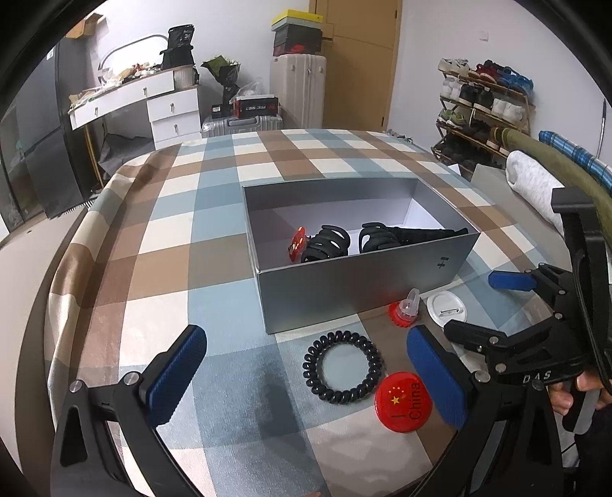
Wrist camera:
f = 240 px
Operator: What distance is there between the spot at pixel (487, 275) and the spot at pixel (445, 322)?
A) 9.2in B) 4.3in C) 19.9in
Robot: B) 4.3in
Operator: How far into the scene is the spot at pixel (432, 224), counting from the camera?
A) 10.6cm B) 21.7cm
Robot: B) 21.7cm
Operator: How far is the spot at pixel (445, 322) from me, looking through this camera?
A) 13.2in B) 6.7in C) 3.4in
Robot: B) 6.7in
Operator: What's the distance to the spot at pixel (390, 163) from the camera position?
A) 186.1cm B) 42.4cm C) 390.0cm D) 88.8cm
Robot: B) 42.4cm
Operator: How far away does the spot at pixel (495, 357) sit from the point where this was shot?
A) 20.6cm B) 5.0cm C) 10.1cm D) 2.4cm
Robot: C) 10.1cm
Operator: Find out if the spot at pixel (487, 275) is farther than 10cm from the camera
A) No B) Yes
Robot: B) Yes
